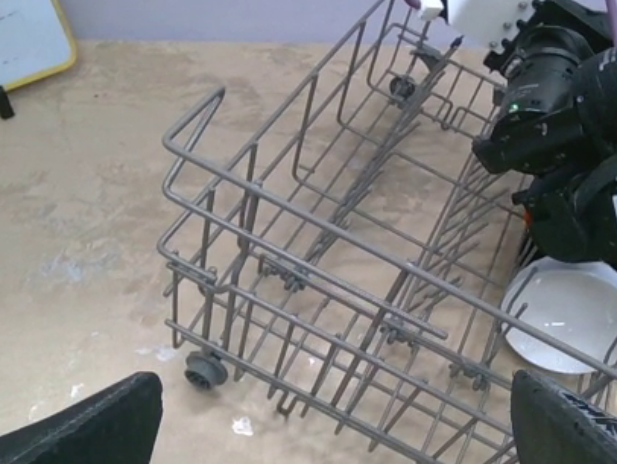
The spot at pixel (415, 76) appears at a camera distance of 84.0 cm.
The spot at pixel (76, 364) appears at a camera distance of 48.7 cm.
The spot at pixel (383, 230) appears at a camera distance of 63.7 cm.
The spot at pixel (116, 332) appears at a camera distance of 51.1 cm.
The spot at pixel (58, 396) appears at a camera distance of 46.8 cm.
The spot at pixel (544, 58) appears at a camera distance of 42.0 cm.
